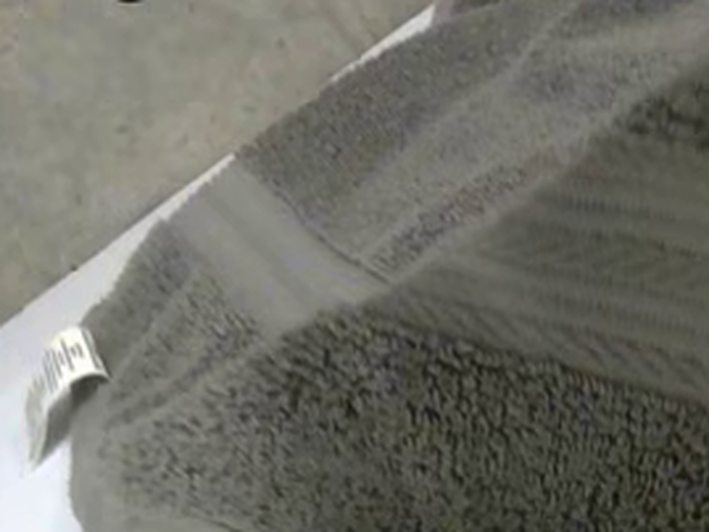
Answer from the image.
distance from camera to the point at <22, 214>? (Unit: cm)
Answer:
Around 63.6 cm
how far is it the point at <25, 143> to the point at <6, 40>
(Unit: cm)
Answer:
Around 5.8 cm
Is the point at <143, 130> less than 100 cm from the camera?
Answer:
Yes
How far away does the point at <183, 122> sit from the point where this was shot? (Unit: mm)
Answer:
Around 655 mm
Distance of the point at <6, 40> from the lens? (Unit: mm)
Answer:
Around 618 mm
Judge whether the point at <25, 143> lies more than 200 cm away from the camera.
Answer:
No
